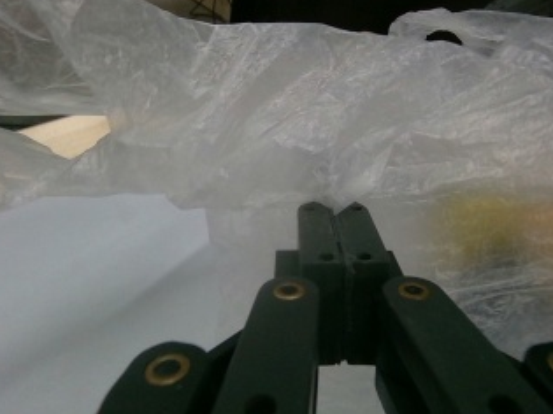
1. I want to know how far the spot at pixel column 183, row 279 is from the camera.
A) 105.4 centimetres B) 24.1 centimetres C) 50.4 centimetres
B
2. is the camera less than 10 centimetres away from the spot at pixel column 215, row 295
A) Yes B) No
B
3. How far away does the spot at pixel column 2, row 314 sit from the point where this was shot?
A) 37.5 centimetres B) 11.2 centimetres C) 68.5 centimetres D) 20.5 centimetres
D
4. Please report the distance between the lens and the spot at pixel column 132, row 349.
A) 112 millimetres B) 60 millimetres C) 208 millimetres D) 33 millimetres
C
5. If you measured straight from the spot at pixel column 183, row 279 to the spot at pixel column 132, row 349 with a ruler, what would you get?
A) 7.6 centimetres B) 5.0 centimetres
B
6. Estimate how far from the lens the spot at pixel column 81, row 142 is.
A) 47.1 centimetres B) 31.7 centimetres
B
